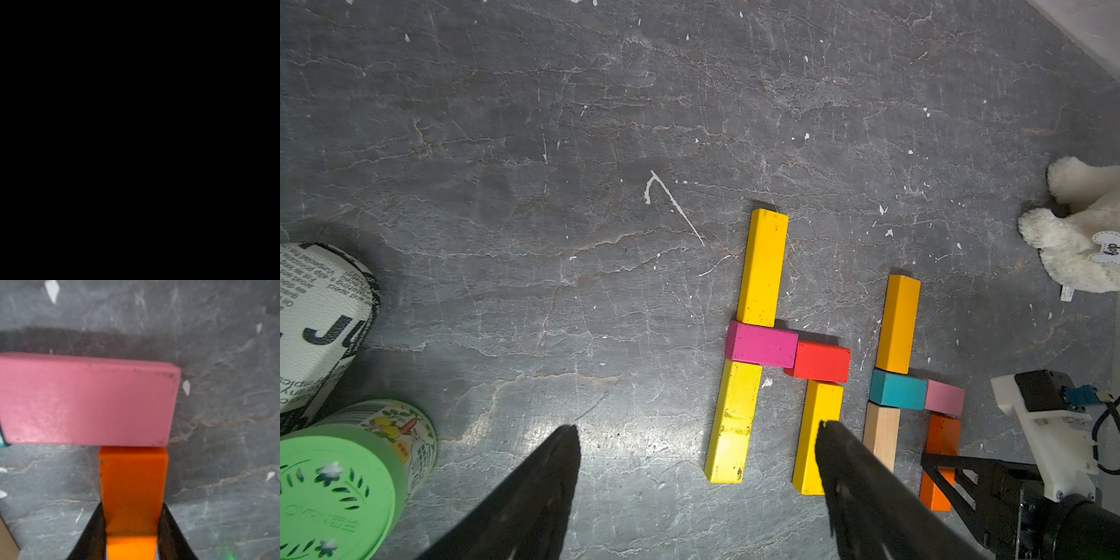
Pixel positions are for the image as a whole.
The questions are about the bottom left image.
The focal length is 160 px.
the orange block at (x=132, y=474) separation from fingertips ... 39 millimetres
